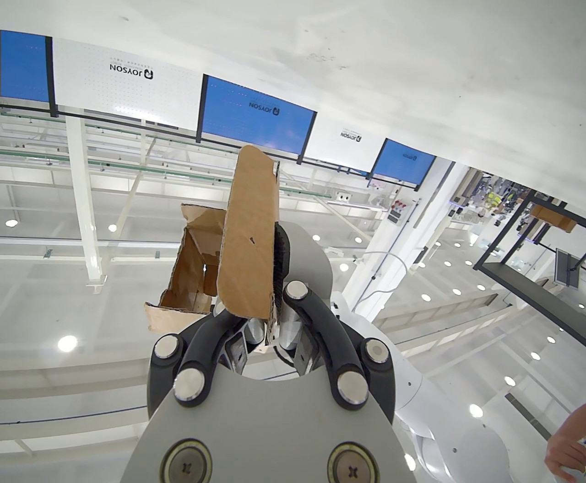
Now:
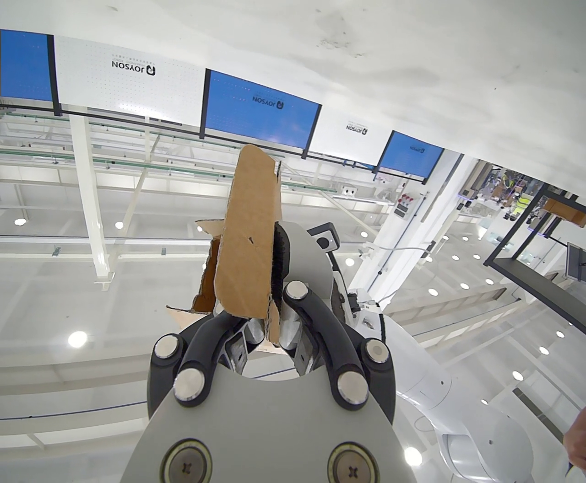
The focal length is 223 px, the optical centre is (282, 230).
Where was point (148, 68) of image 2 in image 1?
[145, 72]
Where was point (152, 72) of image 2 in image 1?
[149, 76]
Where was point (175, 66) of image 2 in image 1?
[173, 71]
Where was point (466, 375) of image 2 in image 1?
[459, 381]
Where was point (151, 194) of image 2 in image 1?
[146, 197]
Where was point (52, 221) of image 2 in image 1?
[44, 222]
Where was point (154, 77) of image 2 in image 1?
[151, 80]
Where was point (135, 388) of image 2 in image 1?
[124, 394]
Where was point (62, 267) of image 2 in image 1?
[53, 269]
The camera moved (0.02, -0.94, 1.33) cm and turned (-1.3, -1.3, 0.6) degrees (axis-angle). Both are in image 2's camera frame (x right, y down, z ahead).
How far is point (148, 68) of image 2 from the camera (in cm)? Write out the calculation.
Match in image 1: (145, 72)
Lens distortion: small
Corrected for the turn = (145, 72) rotated by (1.3, 1.3, -0.6) degrees = (148, 68)
Parallax in x = 148 - 148 = 0 px, too small to triangulate
Depth by eye ~ 184.0 cm
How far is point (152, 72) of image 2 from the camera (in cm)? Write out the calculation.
Match in image 1: (149, 76)
Lens distortion: small
Corrected for the turn = (149, 76) rotated by (1.3, 1.3, -0.6) degrees = (152, 72)
Parallax in x = 152 - 152 = 0 px, too small to triangulate
Depth by eye ~ 186.2 cm
